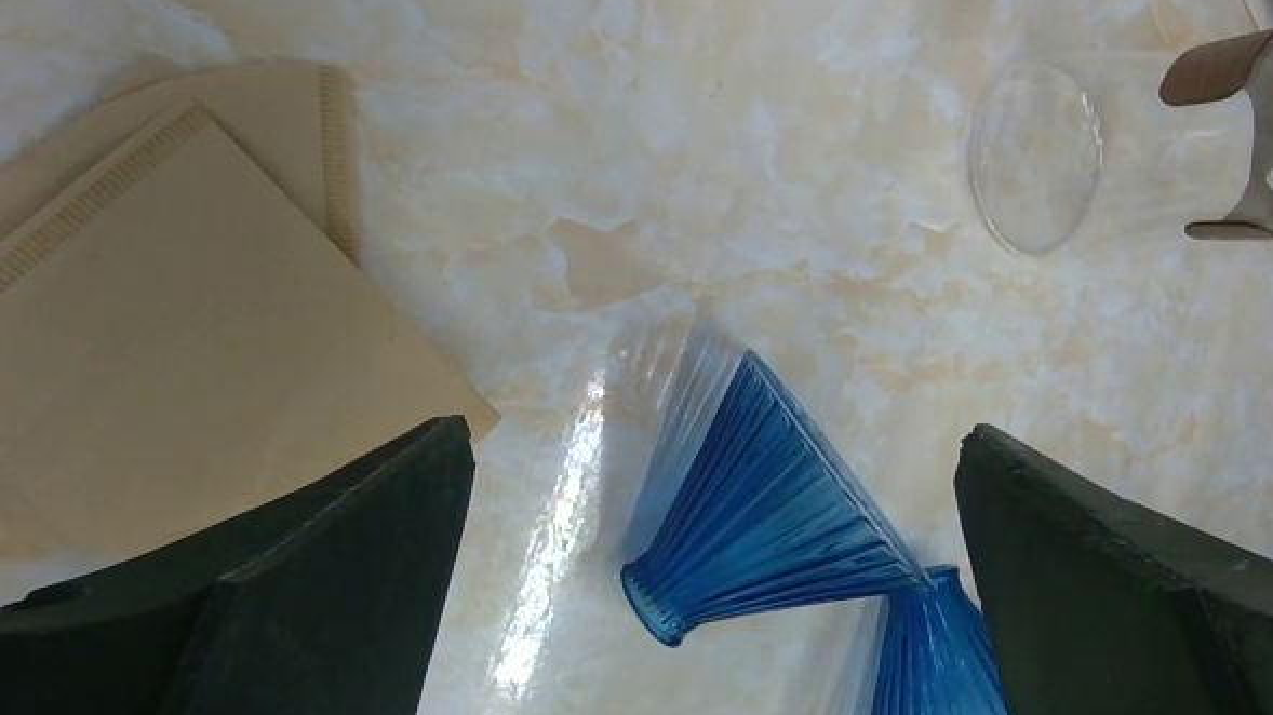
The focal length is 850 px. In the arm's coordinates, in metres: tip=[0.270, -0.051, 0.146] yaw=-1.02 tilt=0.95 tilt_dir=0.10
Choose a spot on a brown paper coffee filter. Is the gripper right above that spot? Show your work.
Brown paper coffee filter: pixel (204, 359)
Going straight down, the gripper lands at: (493, 382)
Offset right in the image ≈ -0.079 m
Offset up in the image ≈ 0.010 m
Image right, in the arm's axes = (cos(yaw), sin(yaw)) = (cos(-1.02), sin(-1.02)) = (0.523, -0.852)
Image up, in the arm's axes = (-sin(yaw), cos(yaw)) = (0.852, 0.523)
Move = offset right × image right + offset up × image up = -0.079 × (0.523, -0.852) + 0.010 × (0.852, 0.523) = (-0.033, 0.073) m
Goal = tip + move = (0.270, -0.051) + (-0.033, 0.073) = (0.237, 0.022) m
Distance to move = √((-0.033)² + 0.073²) = 0.080 m
Lined up (within 0.02 m)? 0.080 ≥ 0.02, so no
